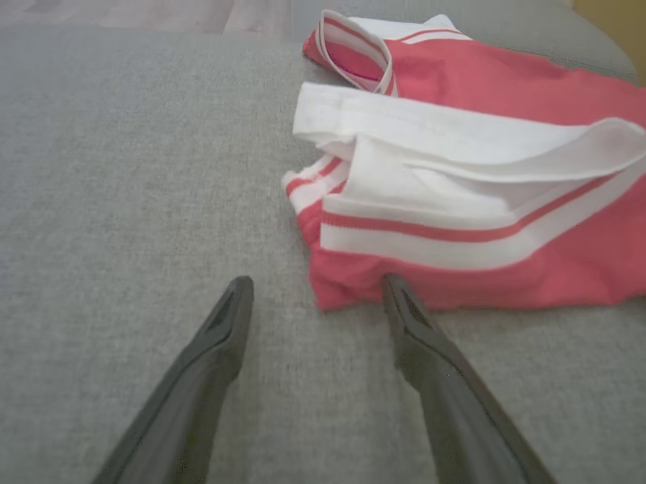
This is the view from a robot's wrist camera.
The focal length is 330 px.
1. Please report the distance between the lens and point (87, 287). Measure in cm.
10.0 centimeters.
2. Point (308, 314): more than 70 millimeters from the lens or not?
Yes.
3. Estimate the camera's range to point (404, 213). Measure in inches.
4.1 inches.
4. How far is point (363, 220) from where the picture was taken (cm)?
10.3 centimeters.
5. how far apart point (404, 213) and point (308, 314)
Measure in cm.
4.4 centimeters.
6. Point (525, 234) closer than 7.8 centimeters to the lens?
No.
